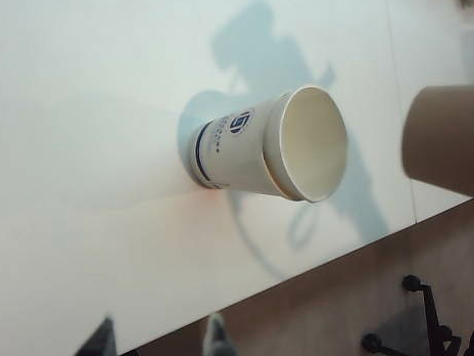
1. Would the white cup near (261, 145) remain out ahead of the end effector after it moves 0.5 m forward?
No
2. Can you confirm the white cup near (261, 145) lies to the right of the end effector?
Yes
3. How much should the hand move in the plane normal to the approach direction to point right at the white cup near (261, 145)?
0.041 m right / 0.059 m down
